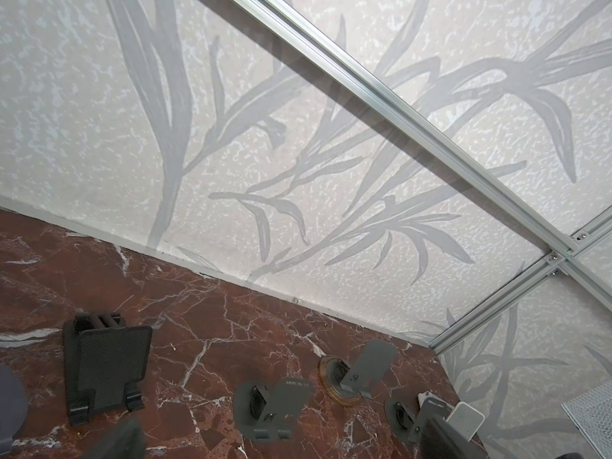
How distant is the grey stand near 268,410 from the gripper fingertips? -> 31.3 cm
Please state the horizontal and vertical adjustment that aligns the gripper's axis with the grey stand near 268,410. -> left: 1.6 cm / down: 23.9 cm
